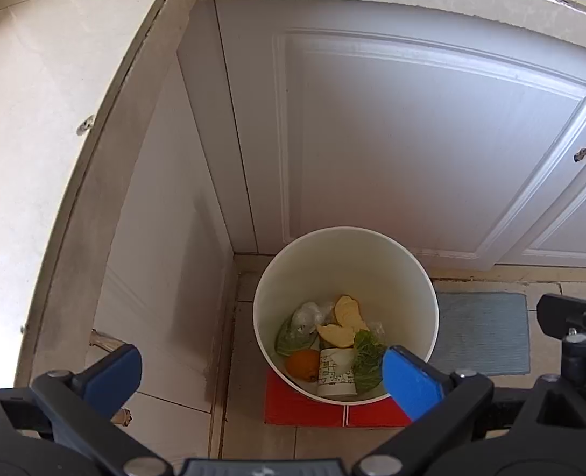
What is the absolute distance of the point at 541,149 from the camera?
1.753 ft

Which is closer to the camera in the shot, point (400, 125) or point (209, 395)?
point (400, 125)

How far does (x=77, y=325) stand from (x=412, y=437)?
0.161 m

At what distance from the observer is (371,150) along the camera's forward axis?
59.5 centimetres

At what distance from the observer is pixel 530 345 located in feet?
3.071

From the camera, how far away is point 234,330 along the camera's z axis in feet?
3.113

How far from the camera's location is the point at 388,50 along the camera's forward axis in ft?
1.395

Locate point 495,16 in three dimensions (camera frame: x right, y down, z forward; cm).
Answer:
(20.3, -21.9, 31.7)

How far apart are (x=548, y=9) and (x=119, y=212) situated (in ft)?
1.391

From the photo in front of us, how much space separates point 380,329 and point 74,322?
62.2cm

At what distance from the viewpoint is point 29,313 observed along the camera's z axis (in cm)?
13.5

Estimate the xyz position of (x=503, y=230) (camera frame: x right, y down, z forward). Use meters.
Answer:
(0.447, -0.020, 0.767)

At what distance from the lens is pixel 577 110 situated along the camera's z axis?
1.471 feet

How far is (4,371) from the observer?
4.81 inches

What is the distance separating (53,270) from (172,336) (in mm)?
391

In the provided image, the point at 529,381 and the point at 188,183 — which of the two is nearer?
the point at 188,183

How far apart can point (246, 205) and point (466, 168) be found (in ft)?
1.341

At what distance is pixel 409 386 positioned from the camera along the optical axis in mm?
117

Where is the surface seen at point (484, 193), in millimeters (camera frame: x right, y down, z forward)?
(342, -82, 660)

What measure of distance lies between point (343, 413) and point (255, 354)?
30.1 centimetres

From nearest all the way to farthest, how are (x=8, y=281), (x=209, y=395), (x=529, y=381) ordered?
1. (x=8, y=281)
2. (x=209, y=395)
3. (x=529, y=381)

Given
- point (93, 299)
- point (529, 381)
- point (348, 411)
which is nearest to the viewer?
point (93, 299)

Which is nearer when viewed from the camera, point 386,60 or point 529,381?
point 386,60
